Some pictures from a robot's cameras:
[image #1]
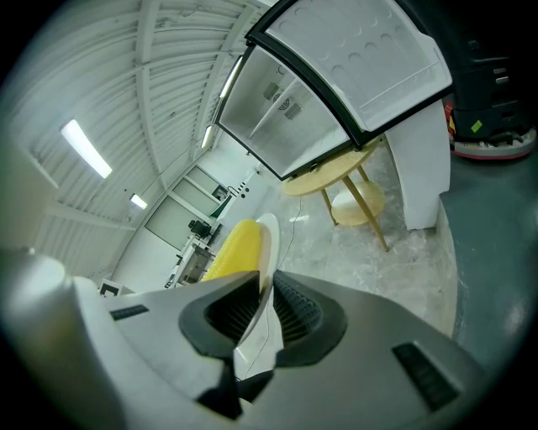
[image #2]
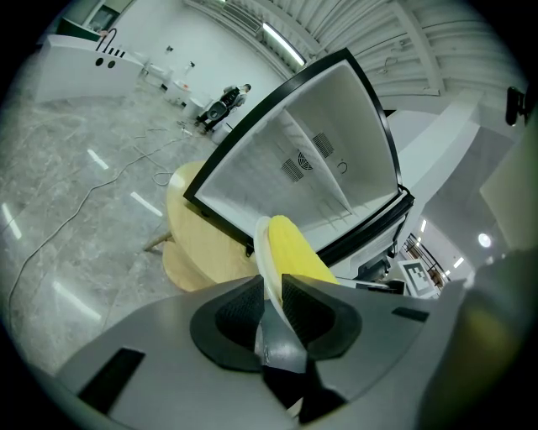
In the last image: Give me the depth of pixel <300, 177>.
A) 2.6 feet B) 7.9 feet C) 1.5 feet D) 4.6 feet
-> C
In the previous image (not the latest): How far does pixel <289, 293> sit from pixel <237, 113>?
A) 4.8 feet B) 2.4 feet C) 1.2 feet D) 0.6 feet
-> B
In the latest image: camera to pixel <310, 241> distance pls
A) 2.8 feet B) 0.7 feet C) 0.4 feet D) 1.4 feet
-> D
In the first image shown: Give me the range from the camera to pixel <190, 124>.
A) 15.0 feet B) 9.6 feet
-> B
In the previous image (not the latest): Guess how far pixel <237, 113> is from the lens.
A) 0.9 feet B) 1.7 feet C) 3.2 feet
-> B
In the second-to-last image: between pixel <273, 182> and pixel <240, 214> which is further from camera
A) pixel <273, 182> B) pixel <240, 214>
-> A
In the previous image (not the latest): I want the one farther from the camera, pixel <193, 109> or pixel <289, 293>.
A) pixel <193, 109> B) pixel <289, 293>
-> A
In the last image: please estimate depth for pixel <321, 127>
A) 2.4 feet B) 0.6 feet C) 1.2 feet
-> C
